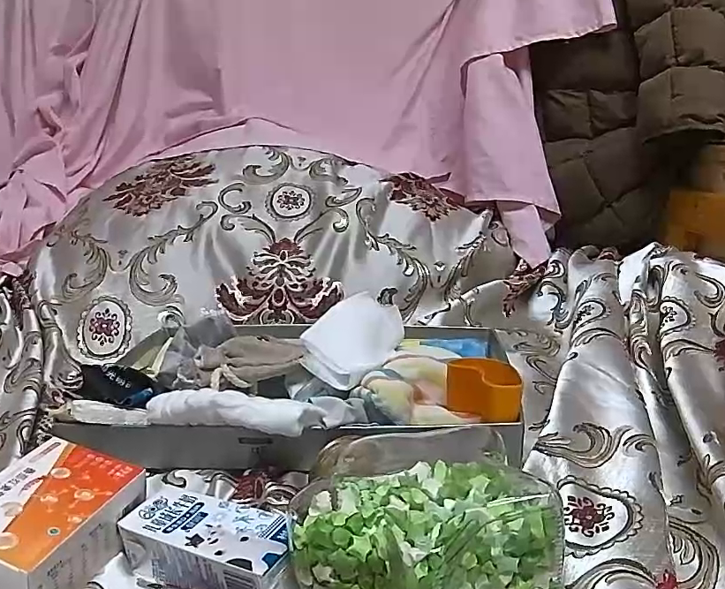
Q: How far does the camera sit from point (464, 73)?
A: approx. 97 centimetres
Q: How far does the camera sit from point (107, 226)?
A: approx. 82 centimetres
Q: How far does the camera sit from point (101, 28)?
A: approx. 117 centimetres
Q: How far does the camera sit from point (466, 194)?
A: approx. 96 centimetres
